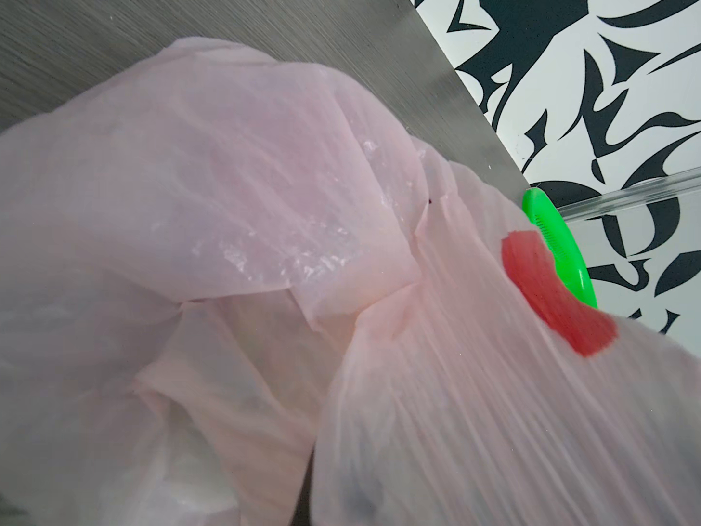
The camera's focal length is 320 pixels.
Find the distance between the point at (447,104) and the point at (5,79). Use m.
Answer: Straight line: 0.482 m.
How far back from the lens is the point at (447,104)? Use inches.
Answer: It's 19.0 in away.
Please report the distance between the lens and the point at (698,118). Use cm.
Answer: It's 63.2 cm away.
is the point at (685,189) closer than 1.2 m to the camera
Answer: Yes.
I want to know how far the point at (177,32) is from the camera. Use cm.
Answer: 18.5 cm or so.
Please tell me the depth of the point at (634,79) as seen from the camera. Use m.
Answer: I'd estimate 0.576 m.
